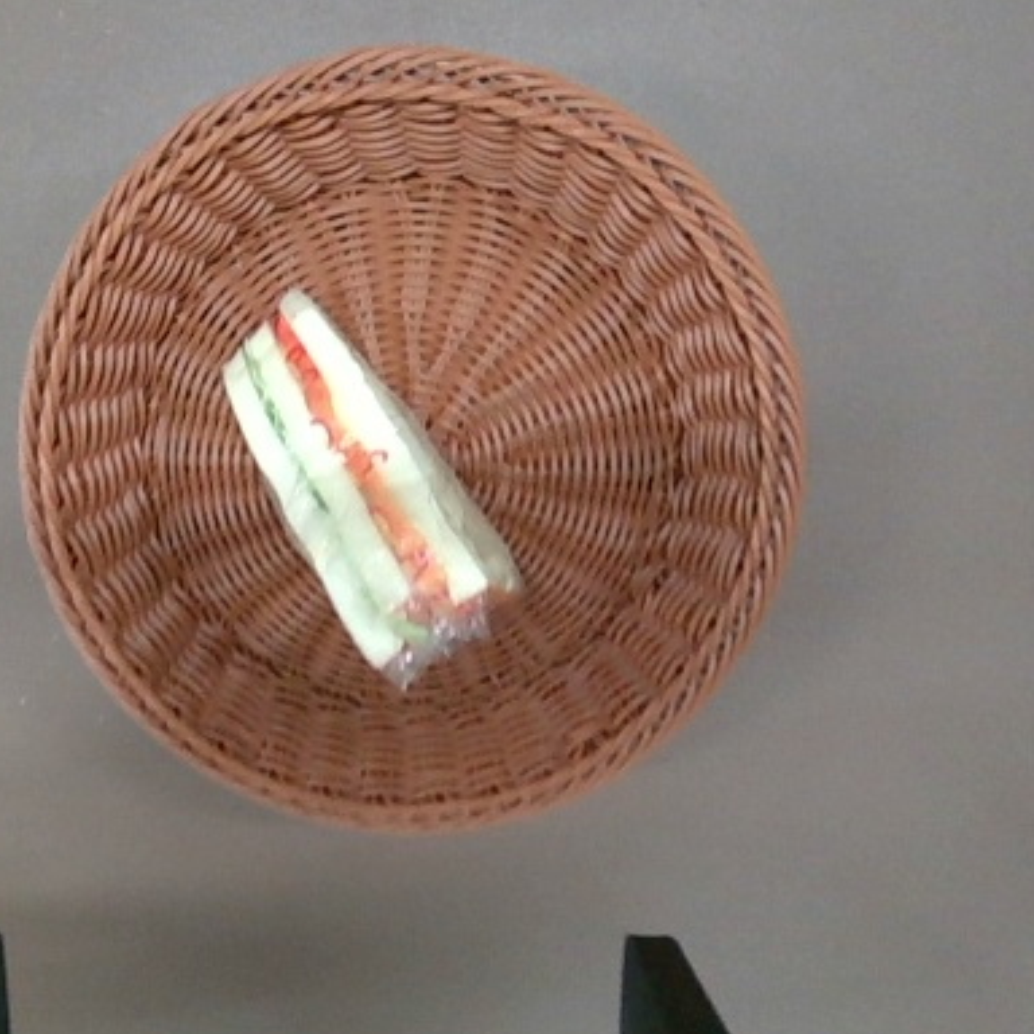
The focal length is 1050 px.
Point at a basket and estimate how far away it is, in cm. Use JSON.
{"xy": [529, 262], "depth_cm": 40.5}
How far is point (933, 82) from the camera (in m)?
0.40
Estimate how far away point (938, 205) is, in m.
0.41
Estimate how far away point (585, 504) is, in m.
0.43
